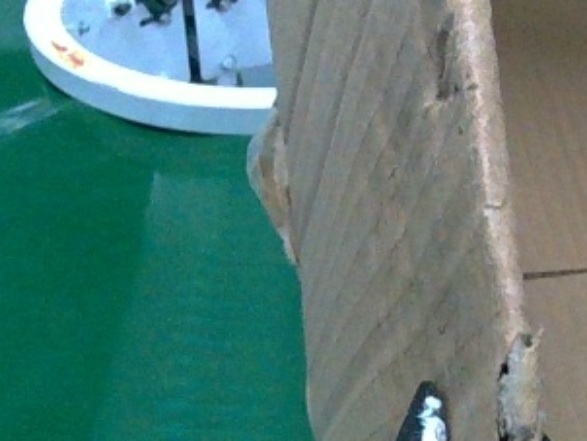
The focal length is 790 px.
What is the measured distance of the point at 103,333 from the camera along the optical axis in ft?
1.921

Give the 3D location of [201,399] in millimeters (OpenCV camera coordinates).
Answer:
(-60, 119, 533)

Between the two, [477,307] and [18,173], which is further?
[18,173]

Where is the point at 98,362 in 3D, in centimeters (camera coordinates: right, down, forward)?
(-13.3, 9.8, 56.3)

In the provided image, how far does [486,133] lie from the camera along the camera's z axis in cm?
7.5

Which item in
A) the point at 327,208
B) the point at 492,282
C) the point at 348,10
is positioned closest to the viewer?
the point at 492,282

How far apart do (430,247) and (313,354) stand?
12.8cm

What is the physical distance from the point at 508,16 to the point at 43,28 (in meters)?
0.692

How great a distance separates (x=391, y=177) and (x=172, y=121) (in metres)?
0.713

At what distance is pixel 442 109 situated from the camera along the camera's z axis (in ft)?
0.278

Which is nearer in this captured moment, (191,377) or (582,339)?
(582,339)

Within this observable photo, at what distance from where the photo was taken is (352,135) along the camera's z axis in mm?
135

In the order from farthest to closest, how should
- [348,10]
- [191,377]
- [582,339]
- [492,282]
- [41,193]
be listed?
[41,193], [191,377], [582,339], [348,10], [492,282]

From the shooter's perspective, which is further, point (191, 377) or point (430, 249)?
point (191, 377)

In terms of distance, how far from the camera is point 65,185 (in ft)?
2.426

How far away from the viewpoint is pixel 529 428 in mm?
74

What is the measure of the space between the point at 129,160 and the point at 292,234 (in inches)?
22.05

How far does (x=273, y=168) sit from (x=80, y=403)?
326 mm

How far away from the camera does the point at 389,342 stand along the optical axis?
0.117 m

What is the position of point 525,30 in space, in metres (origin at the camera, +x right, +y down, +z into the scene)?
(0.102, -0.084, 0.336)

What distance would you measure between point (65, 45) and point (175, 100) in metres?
0.171

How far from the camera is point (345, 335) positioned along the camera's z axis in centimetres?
16.6

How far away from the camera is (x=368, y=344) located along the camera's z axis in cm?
13.8
